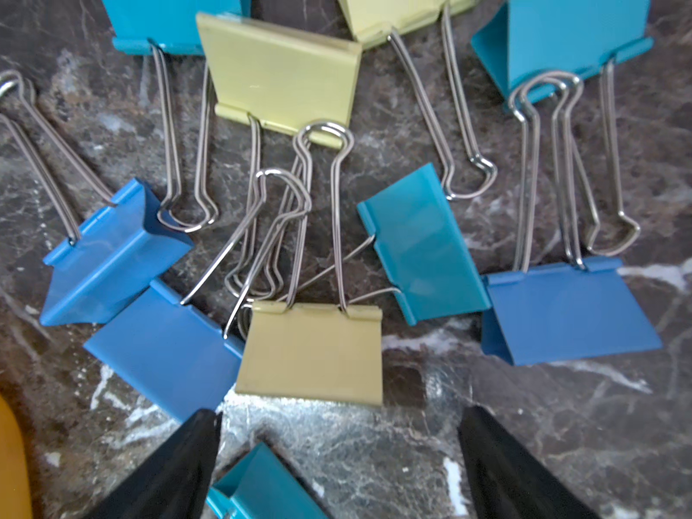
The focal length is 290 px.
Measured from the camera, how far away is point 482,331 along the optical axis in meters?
0.12

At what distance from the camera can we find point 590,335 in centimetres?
10.5

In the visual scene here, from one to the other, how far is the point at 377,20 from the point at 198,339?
0.13 m

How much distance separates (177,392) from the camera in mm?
104

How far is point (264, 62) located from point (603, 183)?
139 millimetres

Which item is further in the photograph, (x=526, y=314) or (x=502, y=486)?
(x=526, y=314)

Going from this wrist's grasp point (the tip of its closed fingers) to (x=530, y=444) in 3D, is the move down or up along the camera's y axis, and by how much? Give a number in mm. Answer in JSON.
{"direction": "down", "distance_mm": 25}

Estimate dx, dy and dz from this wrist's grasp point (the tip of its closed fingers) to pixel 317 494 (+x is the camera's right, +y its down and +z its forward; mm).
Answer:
(-10, 48, 35)

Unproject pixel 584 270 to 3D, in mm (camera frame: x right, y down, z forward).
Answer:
(92, 4, 116)

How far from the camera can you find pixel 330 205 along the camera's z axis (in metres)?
0.12

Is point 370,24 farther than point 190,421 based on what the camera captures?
Yes

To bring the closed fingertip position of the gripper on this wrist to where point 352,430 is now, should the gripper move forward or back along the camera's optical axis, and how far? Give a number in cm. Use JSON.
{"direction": "forward", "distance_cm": 3.3}

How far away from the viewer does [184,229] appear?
0.11 metres

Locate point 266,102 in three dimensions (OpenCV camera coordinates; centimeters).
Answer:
(-3.0, -5.4, 10.6)

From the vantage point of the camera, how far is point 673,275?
126 mm

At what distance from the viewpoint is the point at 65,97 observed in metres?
0.12

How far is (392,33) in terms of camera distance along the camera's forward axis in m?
0.11

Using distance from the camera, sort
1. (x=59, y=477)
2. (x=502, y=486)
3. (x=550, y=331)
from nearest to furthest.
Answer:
(x=502, y=486), (x=550, y=331), (x=59, y=477)

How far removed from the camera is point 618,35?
0.347 feet

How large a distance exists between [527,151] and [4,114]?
0.21 m

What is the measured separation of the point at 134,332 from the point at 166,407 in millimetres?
29

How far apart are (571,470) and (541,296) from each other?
81mm

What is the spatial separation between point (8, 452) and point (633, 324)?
245mm

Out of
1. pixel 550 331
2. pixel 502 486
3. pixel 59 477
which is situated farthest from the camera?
pixel 59 477

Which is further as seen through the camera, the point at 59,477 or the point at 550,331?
the point at 59,477

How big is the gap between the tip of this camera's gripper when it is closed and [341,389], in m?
0.01

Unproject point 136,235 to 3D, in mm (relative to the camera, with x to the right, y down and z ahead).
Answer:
(-73, -8, 98)
